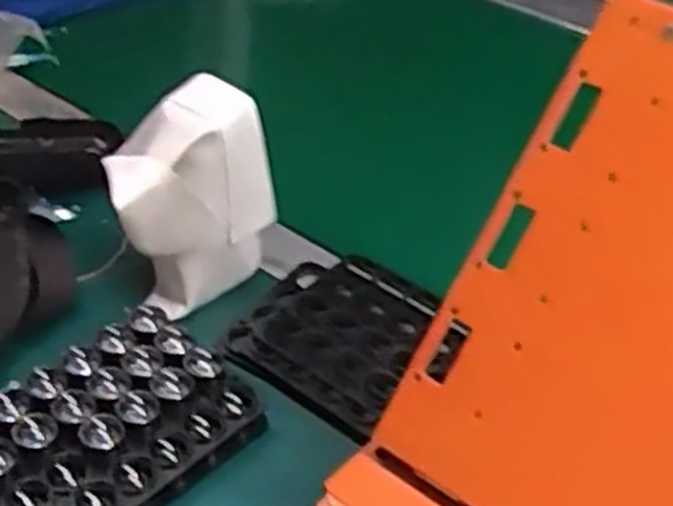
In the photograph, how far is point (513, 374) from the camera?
45.1 centimetres

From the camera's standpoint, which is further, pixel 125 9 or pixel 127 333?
pixel 125 9

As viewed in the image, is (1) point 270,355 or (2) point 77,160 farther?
(2) point 77,160

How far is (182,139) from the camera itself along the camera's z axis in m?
0.549

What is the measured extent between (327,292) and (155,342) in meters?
0.124

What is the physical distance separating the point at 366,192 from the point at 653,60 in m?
0.714

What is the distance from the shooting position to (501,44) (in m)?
1.029

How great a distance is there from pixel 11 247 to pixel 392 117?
0.580 m

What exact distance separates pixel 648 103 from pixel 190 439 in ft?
0.882

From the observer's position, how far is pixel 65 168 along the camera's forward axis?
69.9cm

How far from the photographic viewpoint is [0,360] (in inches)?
20.14

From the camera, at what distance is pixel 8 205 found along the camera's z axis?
0.602 m

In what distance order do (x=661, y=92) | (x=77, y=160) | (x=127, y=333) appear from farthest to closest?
1. (x=77, y=160)
2. (x=127, y=333)
3. (x=661, y=92)

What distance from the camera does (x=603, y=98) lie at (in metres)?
0.446

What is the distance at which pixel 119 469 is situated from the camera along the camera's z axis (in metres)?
0.482

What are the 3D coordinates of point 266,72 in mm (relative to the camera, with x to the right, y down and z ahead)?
(-75, -194, 1067)

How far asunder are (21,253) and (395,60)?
0.557m

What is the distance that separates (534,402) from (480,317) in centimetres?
4.5

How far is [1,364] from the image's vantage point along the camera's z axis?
20.08 inches

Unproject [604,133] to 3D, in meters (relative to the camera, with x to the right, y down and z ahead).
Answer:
(0.116, -0.052, 0.445)

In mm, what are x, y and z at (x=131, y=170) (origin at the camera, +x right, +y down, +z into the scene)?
(-116, -47, 551)

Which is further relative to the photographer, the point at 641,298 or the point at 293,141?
the point at 293,141

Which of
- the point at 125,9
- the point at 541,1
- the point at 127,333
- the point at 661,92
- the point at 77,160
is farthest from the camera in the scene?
the point at 541,1
